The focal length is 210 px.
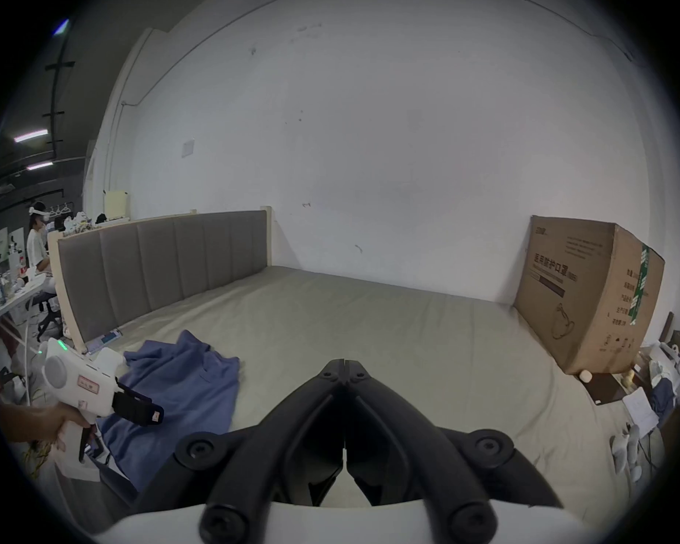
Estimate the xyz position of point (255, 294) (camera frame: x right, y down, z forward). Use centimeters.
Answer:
(-36.5, 9.4, 85.0)

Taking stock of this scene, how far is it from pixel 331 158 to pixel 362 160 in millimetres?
178

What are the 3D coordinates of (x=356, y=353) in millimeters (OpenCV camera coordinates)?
(43, 215, 525)

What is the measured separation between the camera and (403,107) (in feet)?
2.758

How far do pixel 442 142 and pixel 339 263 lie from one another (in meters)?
0.858

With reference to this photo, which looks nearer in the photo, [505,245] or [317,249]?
[505,245]

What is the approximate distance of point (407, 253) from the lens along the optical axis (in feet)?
3.409

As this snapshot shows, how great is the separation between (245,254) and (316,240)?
410mm

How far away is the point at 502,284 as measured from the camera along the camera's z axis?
0.892 m

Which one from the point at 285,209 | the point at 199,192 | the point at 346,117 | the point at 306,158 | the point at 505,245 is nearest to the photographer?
the point at 505,245

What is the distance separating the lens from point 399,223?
3.337 ft

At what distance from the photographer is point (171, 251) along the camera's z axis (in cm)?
65.3

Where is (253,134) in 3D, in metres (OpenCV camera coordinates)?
(-0.596, -0.951, 1.163)

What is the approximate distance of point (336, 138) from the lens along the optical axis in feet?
3.301

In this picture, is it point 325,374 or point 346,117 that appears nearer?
point 325,374

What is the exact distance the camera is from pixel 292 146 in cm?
109.9

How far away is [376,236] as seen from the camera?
107.6cm

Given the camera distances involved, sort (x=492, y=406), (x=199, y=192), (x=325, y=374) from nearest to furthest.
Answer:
(x=325, y=374) < (x=492, y=406) < (x=199, y=192)

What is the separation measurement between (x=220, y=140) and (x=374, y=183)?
1.296m

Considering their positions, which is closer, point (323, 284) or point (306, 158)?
point (323, 284)

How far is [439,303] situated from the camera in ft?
2.841

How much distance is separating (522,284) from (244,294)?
135.5 centimetres

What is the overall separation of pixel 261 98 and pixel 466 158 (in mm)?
1377
